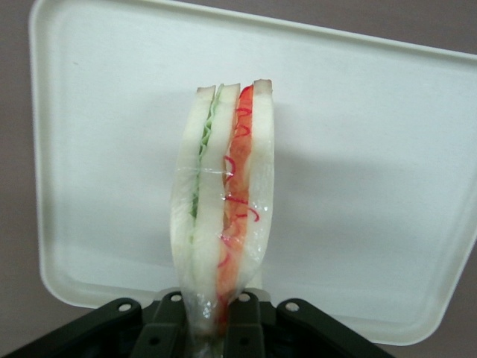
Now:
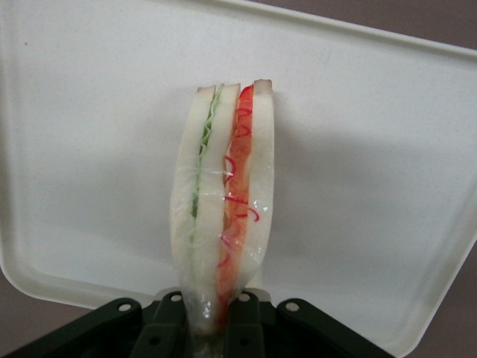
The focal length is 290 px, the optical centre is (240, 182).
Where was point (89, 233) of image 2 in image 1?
[128, 238]
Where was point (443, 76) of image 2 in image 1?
[446, 77]
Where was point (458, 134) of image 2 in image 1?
[462, 127]
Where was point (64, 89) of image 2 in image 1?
[109, 103]
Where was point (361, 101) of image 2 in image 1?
[376, 102]
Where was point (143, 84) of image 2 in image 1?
[183, 95]
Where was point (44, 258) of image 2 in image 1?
[82, 266]
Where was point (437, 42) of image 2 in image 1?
[439, 49]
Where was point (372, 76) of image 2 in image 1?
[385, 80]
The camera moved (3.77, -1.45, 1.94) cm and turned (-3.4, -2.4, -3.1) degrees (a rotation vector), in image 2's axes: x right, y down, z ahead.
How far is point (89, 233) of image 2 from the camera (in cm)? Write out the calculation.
Same point in image 1: (128, 238)
Lens distortion: small
Corrected for the turn = (128, 238) rotated by (3.4, 2.4, 3.1) degrees = (140, 214)
Shift in x = 140 - 89 = 51 px
Pixels from centre = 140 - 240 = -100 px
Depth = (focal length * move right - pixels from centre * move ahead) / shift = (290 * 3.77 - (-100) * 1.94) / 51 = (1093.3 - (-194)) / 51 = 1287.3 / 51 = 25.2 cm
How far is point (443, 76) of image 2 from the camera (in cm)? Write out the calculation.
Same point in image 1: (446, 77)
Lens distortion: small
Corrected for the turn = (446, 77) rotated by (3.4, 2.4, 3.1) degrees = (476, 66)
Shift in x = 476 - 443 = 33 px
Pixels from centre = 476 - 240 = 236 px
Depth = (focal length * move right - pixels from centre * move ahead) / shift = (290 * 3.77 - 236 * 1.94) / 33 = (1093.3 - 457.84) / 33 = 635.46 / 33 = 19.3 cm
